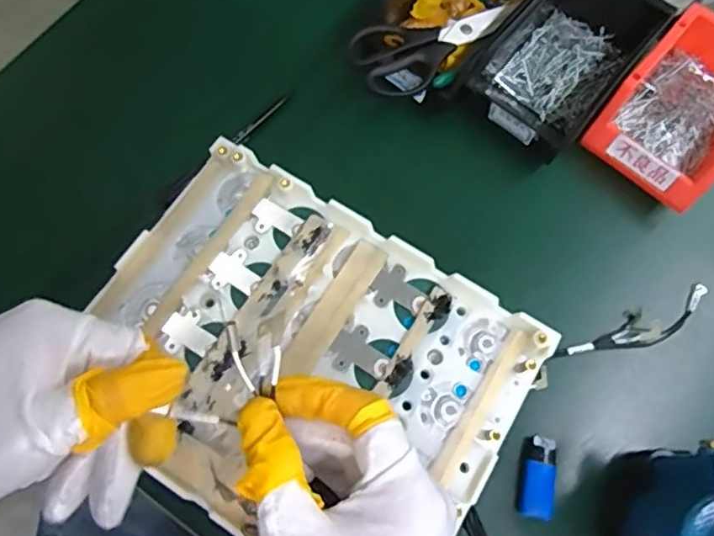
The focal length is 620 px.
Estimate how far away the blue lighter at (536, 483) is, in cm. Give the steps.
Edges: (539, 435), (534, 519)
Real span ≈ 6.2 cm
Span in pixels = √((539 − 534)² + (519 − 435)²) = 84 px
Distance from the camera = focal length × real span / span in pixels = 620 × 6.2 / 84 = 45.8 cm
